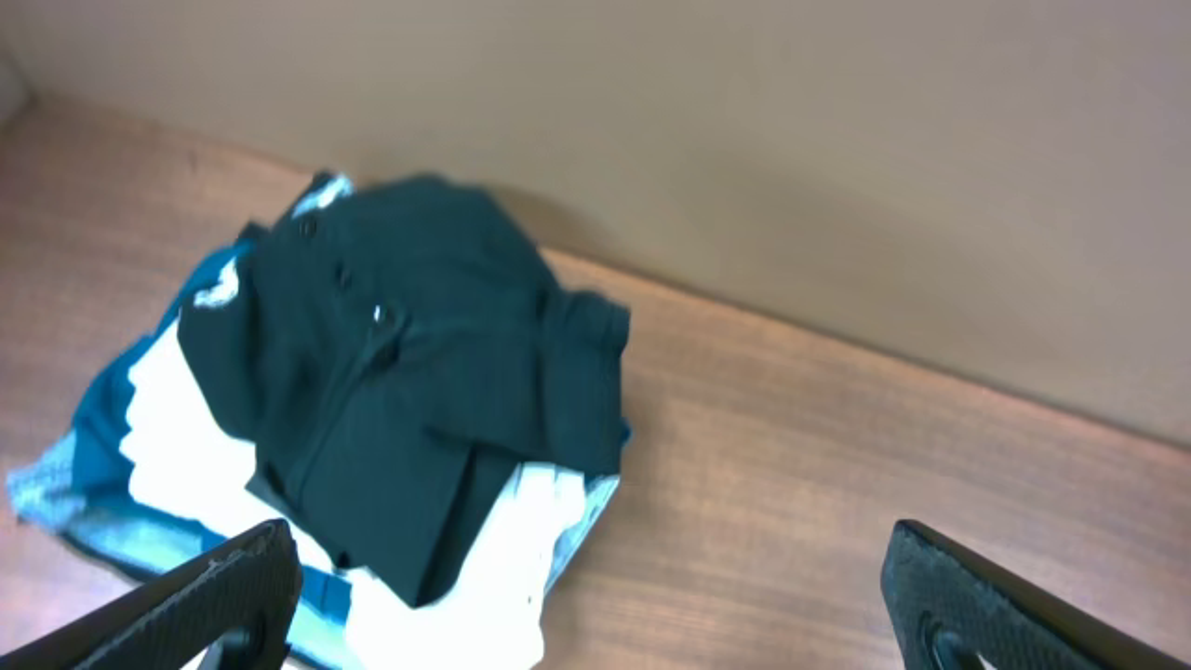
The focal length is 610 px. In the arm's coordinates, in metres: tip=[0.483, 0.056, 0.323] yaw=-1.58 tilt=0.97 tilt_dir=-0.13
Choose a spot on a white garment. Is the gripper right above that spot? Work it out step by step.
White garment: pixel (473, 631)
Going straight down, the gripper lands at: (512, 625)
Offset right in the image ~ -0.018 m
Offset up in the image ~ -0.003 m
Image right, in the arm's axes = (cos(yaw), sin(yaw)) = (cos(-1.58), sin(-1.58)) = (-0.009, -1.000)
Image up, in the arm's axes = (-sin(yaw), cos(yaw)) = (1.000, -0.009)
Move = offset right * image right + offset up * image up = -0.018 * (-0.009, -1.000) + (-0.003) * (1.000, -0.009) = (-0.003, 0.018) m
Target = tip + move = (0.483, 0.056) + (-0.003, 0.018) = (0.480, 0.074) m
Length of the move = sqrt((-0.003)**2 + 0.018**2) = 0.018 m
Lined up (within 0.02 m)? 0.018 < 0.02, so yes
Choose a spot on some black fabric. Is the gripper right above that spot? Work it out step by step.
Black fabric: pixel (402, 360)
Going straight down, the gripper lands at: (512, 625)
Offset right in the image ~ -0.060 m
Offset up in the image ~ 0.105 m
Image right, in the arm's axes = (cos(yaw), sin(yaw)) = (cos(-1.58), sin(-1.58)) = (-0.009, -1.000)
Image up, in the arm's axes = (-sin(yaw), cos(yaw)) = (1.000, -0.009)
Move = offset right * image right + offset up * image up = -0.060 * (-0.009, -1.000) + 0.105 * (1.000, -0.009) = (0.106, 0.059) m
Target = tip + move = (0.483, 0.056) + (0.106, 0.059) = (0.589, 0.115) m
Length of the move = sqrt(0.106**2 + 0.059**2) = 0.121 m
Lined up (within 0.02 m)? 0.121 >= 0.02, so no
